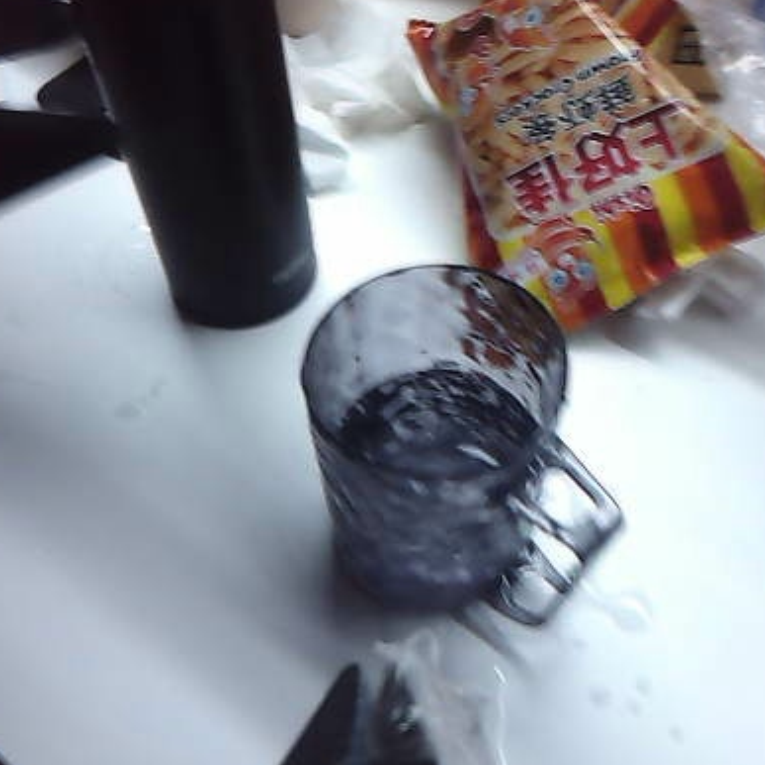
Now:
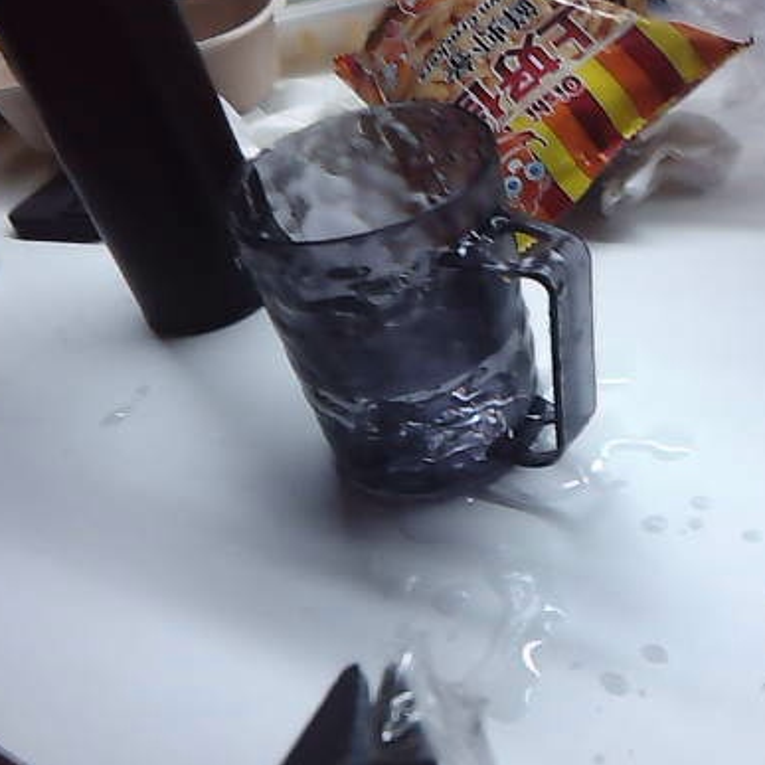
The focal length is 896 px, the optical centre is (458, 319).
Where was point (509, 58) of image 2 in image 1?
[591, 142]
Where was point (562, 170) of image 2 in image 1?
[609, 276]
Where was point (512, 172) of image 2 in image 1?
[561, 267]
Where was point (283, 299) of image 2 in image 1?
[336, 471]
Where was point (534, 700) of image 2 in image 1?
out of view
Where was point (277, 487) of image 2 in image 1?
[277, 548]
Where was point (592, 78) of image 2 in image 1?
[665, 195]
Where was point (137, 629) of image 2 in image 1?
[134, 669]
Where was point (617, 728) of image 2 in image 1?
out of view
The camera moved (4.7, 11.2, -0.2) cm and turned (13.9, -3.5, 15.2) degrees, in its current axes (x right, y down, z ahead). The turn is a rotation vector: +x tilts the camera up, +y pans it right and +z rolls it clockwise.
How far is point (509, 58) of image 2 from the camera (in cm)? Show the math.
Same point in image 1: (591, 142)
Lens distortion: small
Corrected for the turn = (591, 142) rotated by (-13.9, 3.5, -15.2) degrees = (621, 323)
Parallax in y = 323 - 58 = 265 px
Pixels from centre = 323 - 319 = 4 px
Depth = (focal length * move down - pixels from centre * move ahead) / parallax = (896 * 11.2 - 4 * (-0.2)) / 265 = (10035.2 - (-0.8)) / 265 = 10036 / 265 = 37.9 cm
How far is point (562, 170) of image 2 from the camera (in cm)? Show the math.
Same point in image 1: (609, 276)
Lens distortion: small
Corrected for the turn = (609, 276) rotated by (-13.9, 3.5, -15.2) degrees = (680, 447)
Parallax in y = 447 - 170 = 277 px
Pixels from centre = 447 - 319 = 128 px
Depth = (focal length * move down - pixels from centre * move ahead) / parallax = (896 * 11.2 - 128 * (-0.2)) / 277 = (10035.2 - (-25.6)) / 277 = 10060.8 / 277 = 36.3 cm
